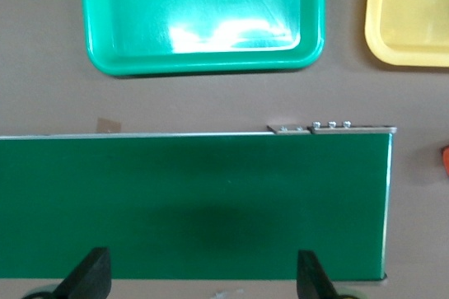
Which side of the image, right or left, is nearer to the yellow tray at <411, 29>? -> right
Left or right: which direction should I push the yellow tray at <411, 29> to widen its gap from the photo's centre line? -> right
